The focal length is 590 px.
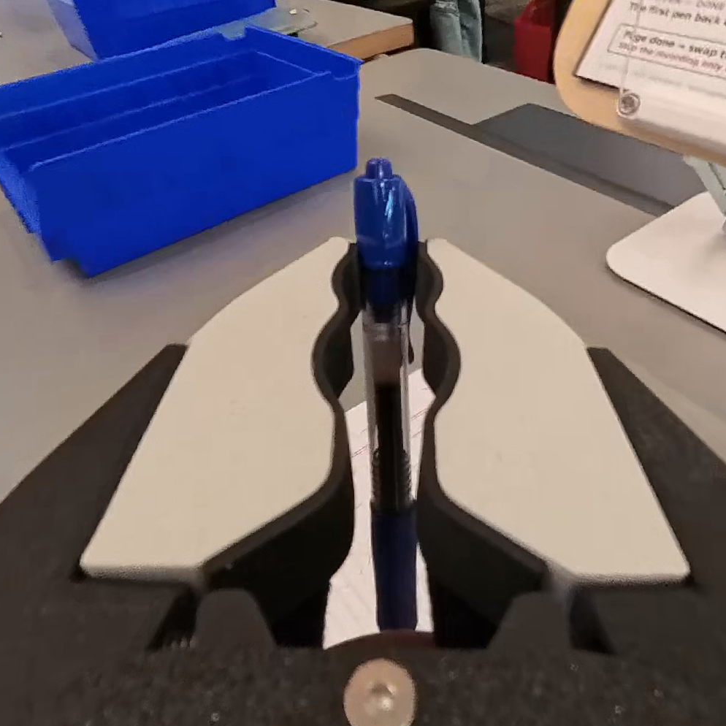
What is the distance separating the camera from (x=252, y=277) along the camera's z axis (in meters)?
0.45

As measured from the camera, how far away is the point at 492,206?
489mm

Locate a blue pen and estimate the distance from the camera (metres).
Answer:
[386, 365], 0.131 metres

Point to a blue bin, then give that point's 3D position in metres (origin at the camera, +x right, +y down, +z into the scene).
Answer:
(173, 144), at (-0.142, -0.170, 0.431)

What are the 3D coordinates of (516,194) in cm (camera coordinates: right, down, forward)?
(13.6, -15.5, 49.7)

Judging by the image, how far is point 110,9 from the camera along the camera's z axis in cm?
76.0

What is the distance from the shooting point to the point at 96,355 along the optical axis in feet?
1.31

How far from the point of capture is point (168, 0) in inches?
31.13

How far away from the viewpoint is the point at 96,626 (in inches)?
2.48

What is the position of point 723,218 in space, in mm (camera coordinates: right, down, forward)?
(283, -119, 437)

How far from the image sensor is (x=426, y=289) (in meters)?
0.12

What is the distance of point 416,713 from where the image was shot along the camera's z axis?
53 mm
